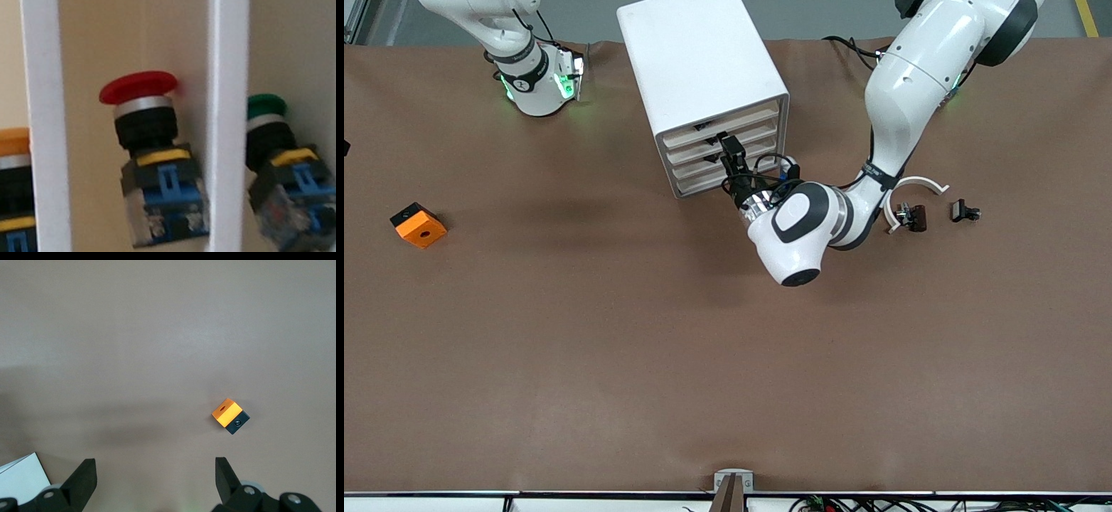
Estimate the true distance between point (43, 217) and point (260, 102).
(a) 0.043 meters (b) 0.024 meters (c) 0.079 meters (d) 0.143 meters
=> (d) 0.143 meters
Give me the depth of the red-capped at (152, 161).
(a) 1.632 meters (b) 0.418 meters (c) 0.212 meters (d) 0.826 meters
=> (c) 0.212 meters
Work out whether the button at (4, 212) or point (260, 102) is the more distant one.
(a) the button at (4, 212) (b) point (260, 102)
=> (b) point (260, 102)
Out of point (193, 152) and point (49, 79), which one is the farther away?
(a) point (49, 79) (b) point (193, 152)
=> (b) point (193, 152)
Distance from camera to point (43, 217): does it exceed 0.1 meters?
(a) Yes (b) No
=> (a) Yes
